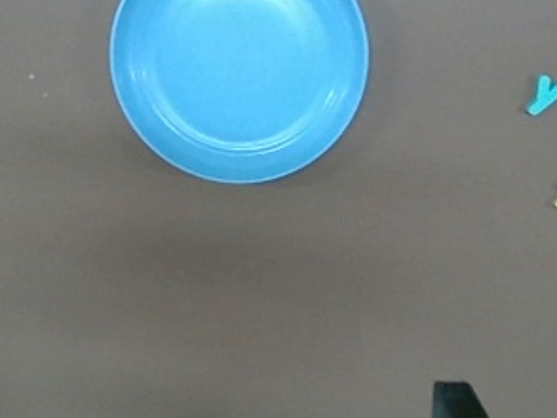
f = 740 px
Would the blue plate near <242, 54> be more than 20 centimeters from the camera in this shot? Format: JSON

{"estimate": true}

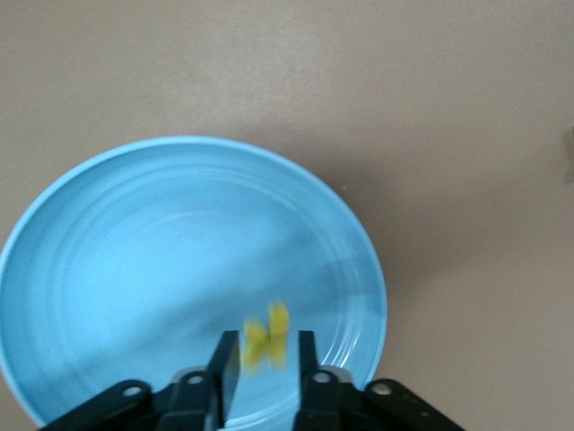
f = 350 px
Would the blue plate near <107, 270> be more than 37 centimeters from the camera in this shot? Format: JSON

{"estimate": false}

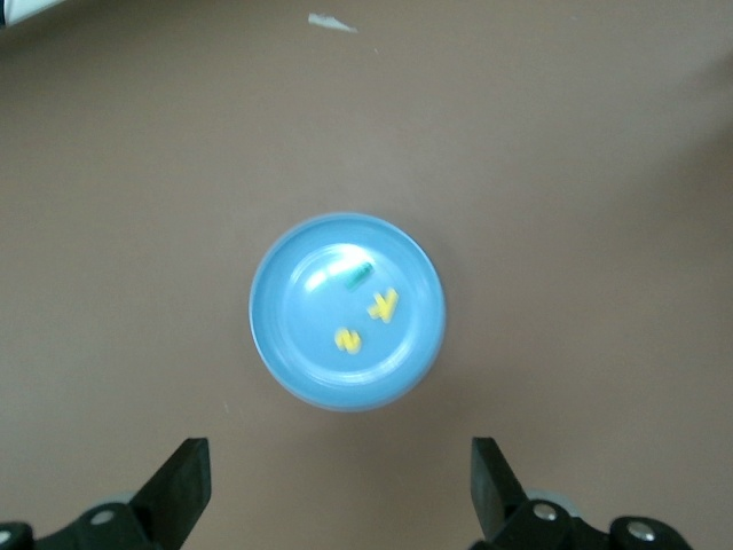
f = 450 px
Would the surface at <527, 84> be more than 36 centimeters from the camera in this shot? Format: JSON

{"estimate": true}

